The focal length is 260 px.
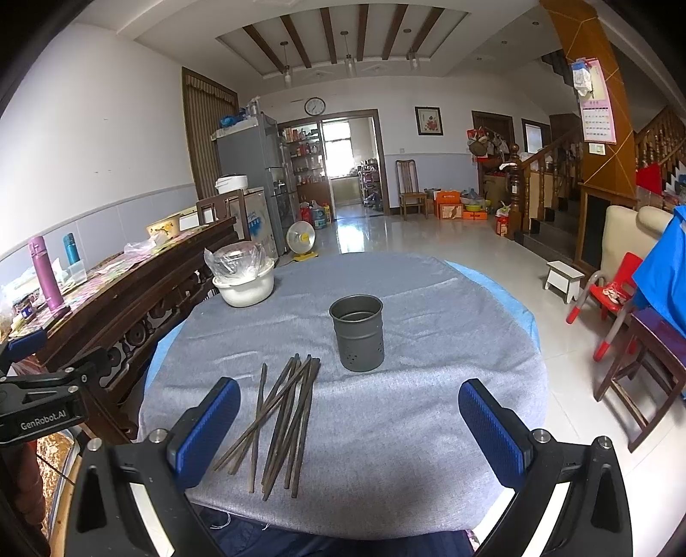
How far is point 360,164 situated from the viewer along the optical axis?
4.361 metres

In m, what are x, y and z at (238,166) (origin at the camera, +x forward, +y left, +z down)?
(2.563, 1.256, -1.557)

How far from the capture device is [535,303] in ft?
4.906

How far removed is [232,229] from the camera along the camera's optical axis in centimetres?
103.8

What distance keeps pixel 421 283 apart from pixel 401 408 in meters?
0.391

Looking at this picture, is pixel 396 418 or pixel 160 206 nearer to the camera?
pixel 396 418

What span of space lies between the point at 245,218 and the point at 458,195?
353.7cm

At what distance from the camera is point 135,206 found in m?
1.352

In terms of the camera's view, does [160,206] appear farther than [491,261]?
No

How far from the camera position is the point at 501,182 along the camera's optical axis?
12.168ft

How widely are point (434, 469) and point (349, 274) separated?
59.7 centimetres

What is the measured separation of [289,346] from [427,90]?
5.027 m

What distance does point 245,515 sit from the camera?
204 millimetres

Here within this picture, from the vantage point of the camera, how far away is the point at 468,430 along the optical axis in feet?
0.907

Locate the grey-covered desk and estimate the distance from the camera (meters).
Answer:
[428, 406], 0.324 meters

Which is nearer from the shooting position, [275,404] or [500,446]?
[500,446]

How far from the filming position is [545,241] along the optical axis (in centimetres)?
218.4

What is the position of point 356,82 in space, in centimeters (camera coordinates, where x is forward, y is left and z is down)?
(336.4, -16.6, -377.9)

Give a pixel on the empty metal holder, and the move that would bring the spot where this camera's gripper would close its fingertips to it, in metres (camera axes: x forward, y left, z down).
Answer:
(357,332), offset (0.242, -0.013, 0.006)
